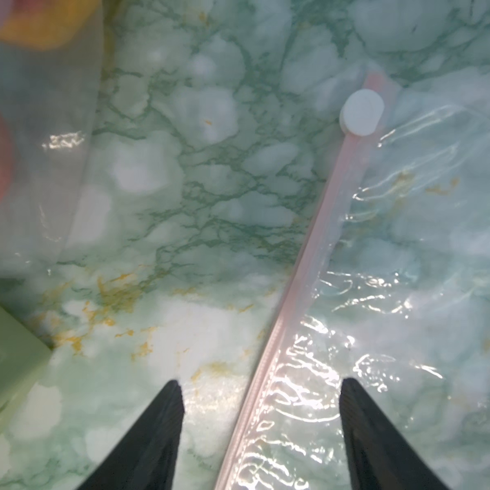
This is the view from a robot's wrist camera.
Looking through the wrist camera, do I go up or down to face the flat bag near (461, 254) head-on? Reply in plain English.
Shift up.
how much left or right till im lined up with the slider
Reply in plain English.
I'd say 0.044 metres to the right.
up or down, tool frame, gripper line to the slider, how far
Reply in plain English.
I'd say 0.081 metres up.
Which direction and how far sideways to align the fingertips with the flat bag? Reply in plain English.
0.090 metres to the right.
Determine the axial distance between the fingertips and the slider. Reply in plain English.
Looks like 0.061 metres.
How deep is the flat bag relative to the fingertips, in the gripper's pointing direction? Reply in plain English.
Still 0.043 metres.
